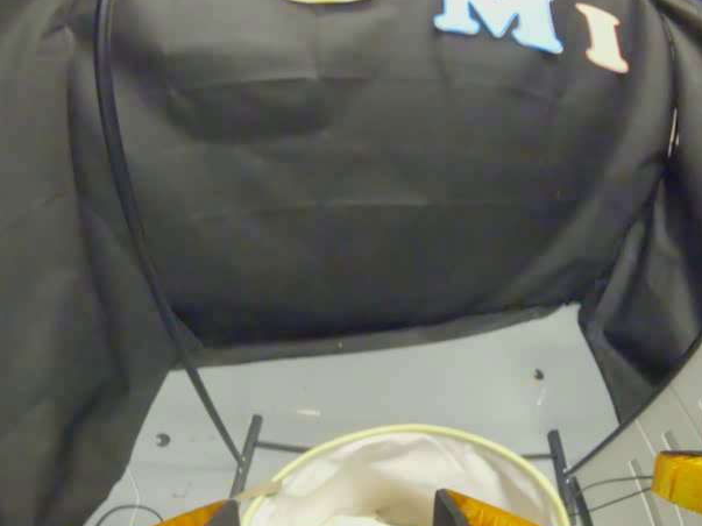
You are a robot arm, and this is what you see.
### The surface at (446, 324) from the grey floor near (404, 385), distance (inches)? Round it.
about 4in

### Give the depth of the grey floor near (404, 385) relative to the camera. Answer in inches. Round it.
about 15in

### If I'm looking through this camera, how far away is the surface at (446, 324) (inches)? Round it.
about 18in

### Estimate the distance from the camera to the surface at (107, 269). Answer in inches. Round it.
about 12in

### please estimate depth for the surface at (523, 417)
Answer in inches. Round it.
about 14in

